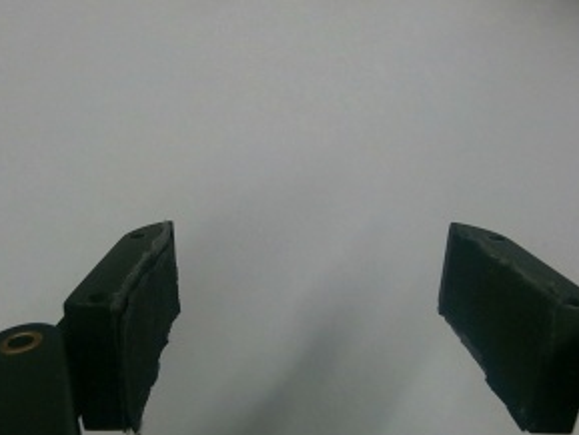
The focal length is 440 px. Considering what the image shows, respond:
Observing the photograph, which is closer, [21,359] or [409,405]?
[21,359]

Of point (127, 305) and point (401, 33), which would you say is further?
point (401, 33)

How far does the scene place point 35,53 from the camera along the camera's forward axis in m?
0.25

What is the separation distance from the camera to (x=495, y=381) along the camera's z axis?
0.09m

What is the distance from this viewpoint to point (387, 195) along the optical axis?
209mm

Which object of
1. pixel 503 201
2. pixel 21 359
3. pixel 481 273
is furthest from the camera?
pixel 503 201

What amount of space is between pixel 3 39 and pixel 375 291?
0.850 ft

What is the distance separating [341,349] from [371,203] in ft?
0.23

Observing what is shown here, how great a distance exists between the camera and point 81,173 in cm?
20.3

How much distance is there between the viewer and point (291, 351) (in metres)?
0.17

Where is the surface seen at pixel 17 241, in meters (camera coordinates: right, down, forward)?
(-0.118, 0.010, 0.182)

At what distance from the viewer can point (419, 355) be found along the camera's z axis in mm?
168

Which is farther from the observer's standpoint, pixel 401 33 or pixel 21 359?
pixel 401 33

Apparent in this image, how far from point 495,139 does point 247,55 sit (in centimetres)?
14.7

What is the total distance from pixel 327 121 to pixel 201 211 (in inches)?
3.35

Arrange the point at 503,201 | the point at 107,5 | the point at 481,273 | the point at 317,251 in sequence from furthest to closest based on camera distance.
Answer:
1. the point at 107,5
2. the point at 503,201
3. the point at 317,251
4. the point at 481,273

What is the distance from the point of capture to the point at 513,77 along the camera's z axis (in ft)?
0.86

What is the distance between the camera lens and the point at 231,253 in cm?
18.6

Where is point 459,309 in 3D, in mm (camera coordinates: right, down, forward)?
(38, 21, 99)

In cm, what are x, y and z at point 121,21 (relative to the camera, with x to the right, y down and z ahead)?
(-10.6, -12.3, 27.0)

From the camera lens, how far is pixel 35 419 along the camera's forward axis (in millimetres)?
53

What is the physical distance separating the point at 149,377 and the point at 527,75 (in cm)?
27.5

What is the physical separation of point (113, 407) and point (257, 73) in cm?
21.3
